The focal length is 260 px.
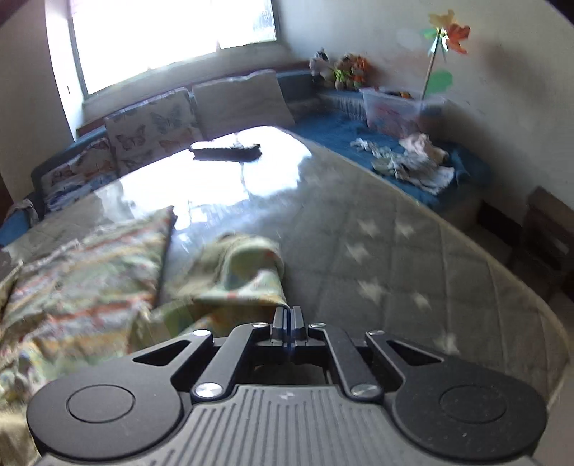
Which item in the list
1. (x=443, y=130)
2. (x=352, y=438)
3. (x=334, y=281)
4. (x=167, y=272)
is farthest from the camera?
(x=443, y=130)

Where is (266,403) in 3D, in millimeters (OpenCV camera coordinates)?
(-5, 34, 51)

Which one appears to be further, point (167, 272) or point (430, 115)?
point (430, 115)

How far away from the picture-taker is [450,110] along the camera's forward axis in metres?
1.065

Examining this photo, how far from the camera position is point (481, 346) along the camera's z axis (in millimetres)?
147

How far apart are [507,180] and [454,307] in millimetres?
1265

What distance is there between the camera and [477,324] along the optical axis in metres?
0.160

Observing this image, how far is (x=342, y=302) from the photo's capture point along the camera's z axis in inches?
7.82

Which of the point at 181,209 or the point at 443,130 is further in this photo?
the point at 443,130

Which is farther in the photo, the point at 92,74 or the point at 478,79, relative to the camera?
the point at 92,74

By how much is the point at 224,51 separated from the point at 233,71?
305mm

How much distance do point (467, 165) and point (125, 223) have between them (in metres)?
1.268

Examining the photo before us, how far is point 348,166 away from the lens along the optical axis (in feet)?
1.241

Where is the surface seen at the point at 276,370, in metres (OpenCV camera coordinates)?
(-0.007, 0.078, 0.157)

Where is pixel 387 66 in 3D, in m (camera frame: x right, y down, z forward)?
(0.631, -1.145, 1.312)

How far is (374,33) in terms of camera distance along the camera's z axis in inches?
48.96

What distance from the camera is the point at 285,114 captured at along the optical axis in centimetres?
167.7

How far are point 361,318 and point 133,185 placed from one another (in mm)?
481

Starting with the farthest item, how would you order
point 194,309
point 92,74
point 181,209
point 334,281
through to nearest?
point 92,74 > point 181,209 > point 334,281 > point 194,309

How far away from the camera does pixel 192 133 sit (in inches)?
60.03

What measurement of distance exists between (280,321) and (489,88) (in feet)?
4.592

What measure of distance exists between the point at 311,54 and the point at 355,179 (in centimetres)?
224.5

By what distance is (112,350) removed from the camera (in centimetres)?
17.4
